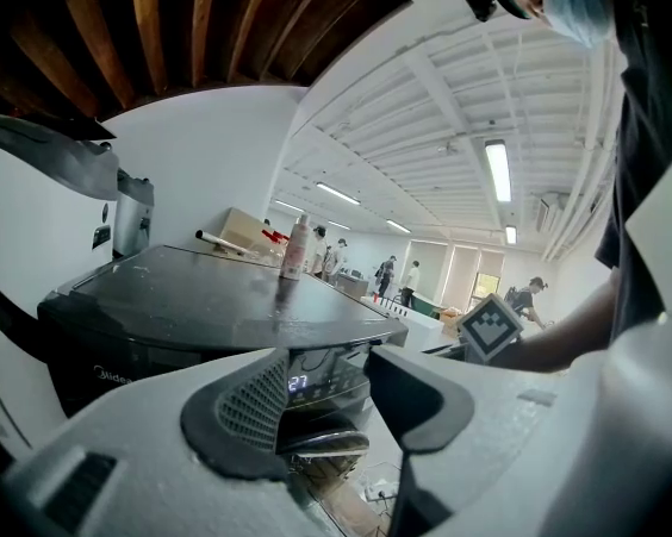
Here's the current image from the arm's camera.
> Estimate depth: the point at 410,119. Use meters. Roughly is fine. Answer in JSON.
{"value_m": 1.6}
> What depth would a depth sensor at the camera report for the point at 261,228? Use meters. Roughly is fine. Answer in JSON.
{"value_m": 1.4}
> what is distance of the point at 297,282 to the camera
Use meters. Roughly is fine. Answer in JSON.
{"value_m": 0.5}
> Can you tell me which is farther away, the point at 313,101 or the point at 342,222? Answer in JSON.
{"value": "point at 342,222"}
